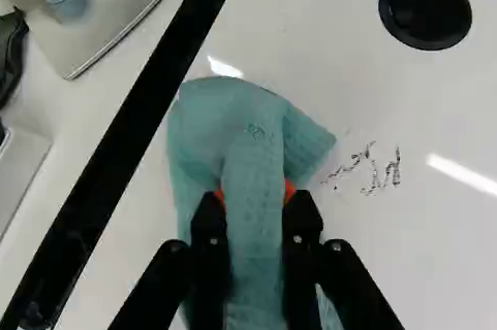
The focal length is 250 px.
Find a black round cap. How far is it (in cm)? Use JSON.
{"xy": [425, 9], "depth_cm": 23.5}
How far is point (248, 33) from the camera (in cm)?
23.8
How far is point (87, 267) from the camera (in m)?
0.20
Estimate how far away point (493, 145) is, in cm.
20.8
